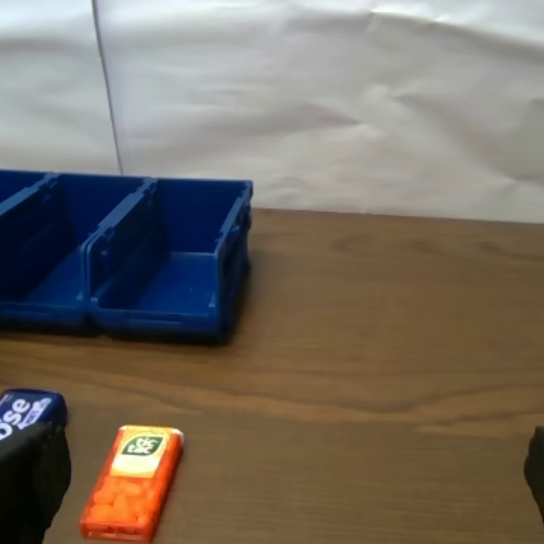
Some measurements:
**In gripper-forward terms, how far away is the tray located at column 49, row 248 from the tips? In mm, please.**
Around 347 millimeters.

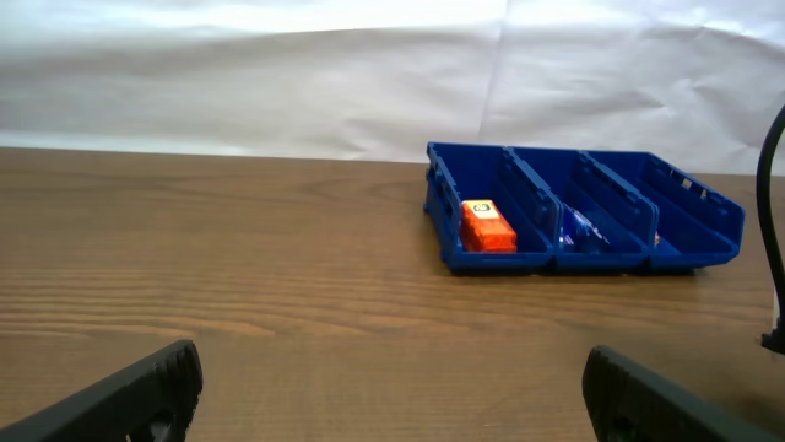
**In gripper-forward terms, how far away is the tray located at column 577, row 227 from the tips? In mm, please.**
Around 324 millimeters.

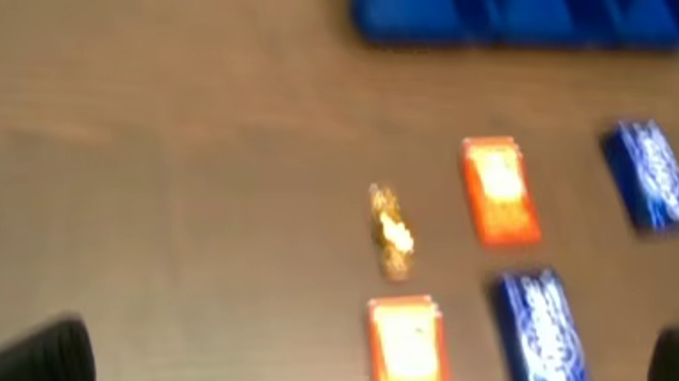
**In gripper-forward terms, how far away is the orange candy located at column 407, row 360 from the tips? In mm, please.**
Around 158 millimeters.

